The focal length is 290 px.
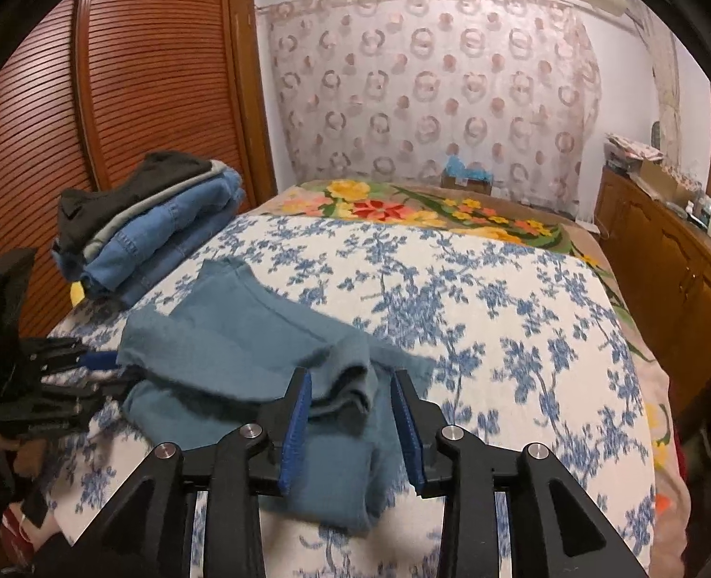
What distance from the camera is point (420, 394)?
0.593 feet

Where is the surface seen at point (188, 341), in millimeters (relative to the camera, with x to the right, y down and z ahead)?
(-116, 36, 176)

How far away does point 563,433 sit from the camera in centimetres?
14.0

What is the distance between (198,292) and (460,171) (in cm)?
187.0

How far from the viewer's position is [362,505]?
0.12 metres

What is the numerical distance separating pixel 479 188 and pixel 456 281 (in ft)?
5.19

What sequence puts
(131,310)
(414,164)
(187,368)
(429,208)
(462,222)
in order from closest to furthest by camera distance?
(187,368), (131,310), (462,222), (429,208), (414,164)

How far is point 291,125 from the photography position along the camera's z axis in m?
1.98

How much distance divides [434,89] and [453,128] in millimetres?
294

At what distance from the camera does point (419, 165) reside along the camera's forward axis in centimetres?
188.9

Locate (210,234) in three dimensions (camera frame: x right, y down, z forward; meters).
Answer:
(-0.214, -0.082, 0.389)

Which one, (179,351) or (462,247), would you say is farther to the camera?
(462,247)

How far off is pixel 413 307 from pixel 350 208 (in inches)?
39.01

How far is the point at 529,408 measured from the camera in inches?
6.33

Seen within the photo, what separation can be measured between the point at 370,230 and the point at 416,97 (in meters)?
1.76

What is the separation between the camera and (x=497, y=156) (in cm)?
163.6

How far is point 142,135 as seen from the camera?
2.206 ft

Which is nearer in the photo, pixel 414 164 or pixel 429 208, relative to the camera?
pixel 429 208

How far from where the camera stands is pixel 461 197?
1239 mm

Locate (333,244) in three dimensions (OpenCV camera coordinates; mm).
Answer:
(-27, -53, 346)

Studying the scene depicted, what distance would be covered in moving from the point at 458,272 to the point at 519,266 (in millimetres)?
80

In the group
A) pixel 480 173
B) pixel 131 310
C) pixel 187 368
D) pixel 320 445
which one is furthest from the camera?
pixel 480 173

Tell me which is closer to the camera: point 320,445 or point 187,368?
point 320,445
